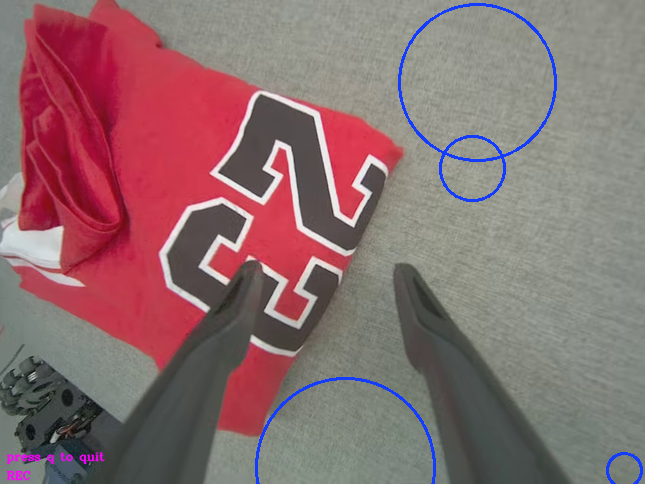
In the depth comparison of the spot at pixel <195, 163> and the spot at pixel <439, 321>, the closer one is the spot at pixel <439, 321>.
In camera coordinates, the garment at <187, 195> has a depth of 14.5 cm.
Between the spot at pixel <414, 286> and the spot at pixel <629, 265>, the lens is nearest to the spot at pixel <414, 286>.
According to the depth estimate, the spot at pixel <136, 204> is 15.5 cm from the camera.
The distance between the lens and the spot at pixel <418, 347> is 8.4 cm.
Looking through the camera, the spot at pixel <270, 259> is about 13.5 cm away.
